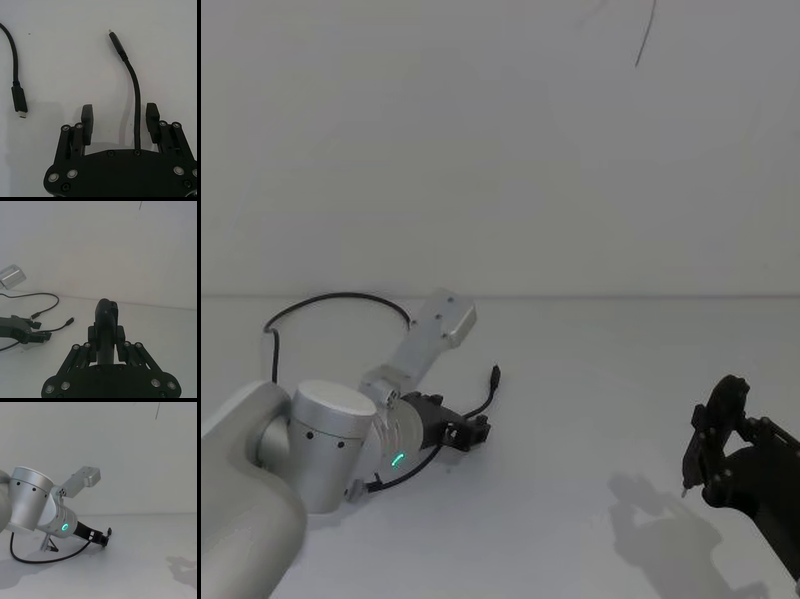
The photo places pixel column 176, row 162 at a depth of 9cm.
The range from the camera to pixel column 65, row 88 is 19cm.
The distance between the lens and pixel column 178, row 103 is 17cm.
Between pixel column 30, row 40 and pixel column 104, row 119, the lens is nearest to pixel column 104, row 119.
